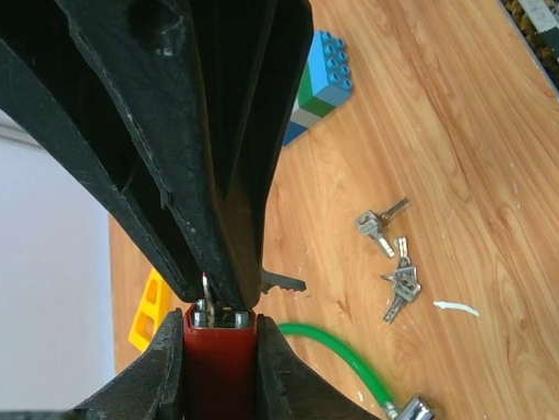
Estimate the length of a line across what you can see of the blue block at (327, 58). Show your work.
Physical size ≈ 6.9 cm
Opposite edges: (322, 31), (336, 105)
Apparent size = √((336 - 322)² + (105 - 31)²) = 75 px
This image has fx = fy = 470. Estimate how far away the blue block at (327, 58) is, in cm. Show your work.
Depth = focal length · physical size / apparent size = 470 · 6.9 / 75 = 43.2 cm
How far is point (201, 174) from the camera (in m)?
0.095
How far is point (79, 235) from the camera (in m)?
0.897
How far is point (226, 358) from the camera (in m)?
0.113
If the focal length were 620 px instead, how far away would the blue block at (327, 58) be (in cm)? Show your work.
Depth = focal length · physical size / apparent size = 620 · 6.9 / 75 = 57.0 cm
